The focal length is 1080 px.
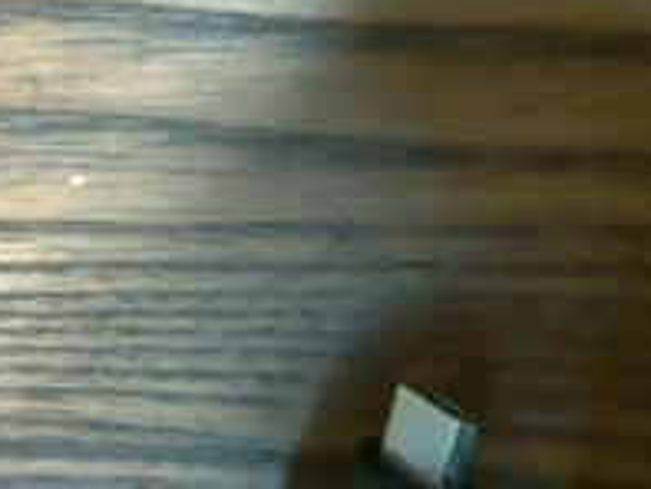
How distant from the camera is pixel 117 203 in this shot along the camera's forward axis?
0.100m

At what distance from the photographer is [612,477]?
92mm

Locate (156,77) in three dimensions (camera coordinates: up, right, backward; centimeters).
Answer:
(1.5, -1.4, -9.6)

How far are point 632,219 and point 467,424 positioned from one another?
2.3cm

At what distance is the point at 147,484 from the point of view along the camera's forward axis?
0.347 feet

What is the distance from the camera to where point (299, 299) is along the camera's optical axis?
9.7 cm

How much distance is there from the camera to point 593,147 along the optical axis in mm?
86

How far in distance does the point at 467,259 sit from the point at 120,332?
0.110 ft

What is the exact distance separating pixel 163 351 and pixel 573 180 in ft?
0.135

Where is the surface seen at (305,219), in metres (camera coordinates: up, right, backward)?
(0.002, -0.001, -0.095)

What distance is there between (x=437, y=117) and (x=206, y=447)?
3.8cm

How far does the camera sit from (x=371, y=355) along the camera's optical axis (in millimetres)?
96

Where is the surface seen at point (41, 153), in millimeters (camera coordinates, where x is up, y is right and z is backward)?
(8, -25, -101)

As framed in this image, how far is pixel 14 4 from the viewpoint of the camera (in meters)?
0.098

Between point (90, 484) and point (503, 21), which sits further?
point (90, 484)

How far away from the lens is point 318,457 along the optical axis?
0.100 m

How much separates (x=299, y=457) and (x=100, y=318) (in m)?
0.023

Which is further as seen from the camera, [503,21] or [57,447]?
[57,447]

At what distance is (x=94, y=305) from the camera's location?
103mm
